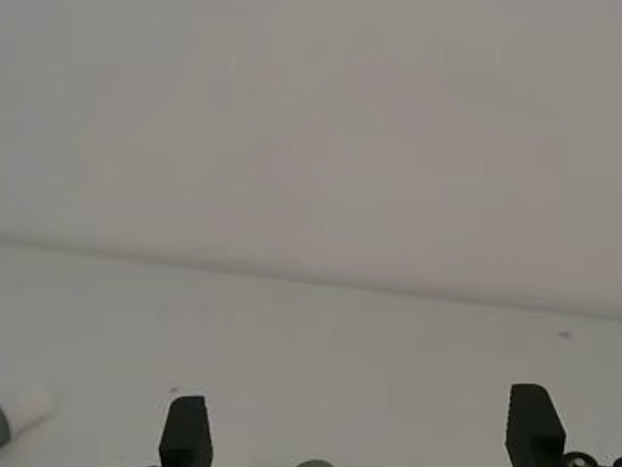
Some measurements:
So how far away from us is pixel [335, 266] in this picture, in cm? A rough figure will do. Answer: 59 cm
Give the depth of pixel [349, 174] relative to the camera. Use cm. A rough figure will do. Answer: 55 cm
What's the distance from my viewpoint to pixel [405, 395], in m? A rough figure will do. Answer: 0.44 m
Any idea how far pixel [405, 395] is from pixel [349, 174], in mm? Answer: 183 mm
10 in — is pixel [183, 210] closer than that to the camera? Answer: nope
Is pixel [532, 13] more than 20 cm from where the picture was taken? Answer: yep
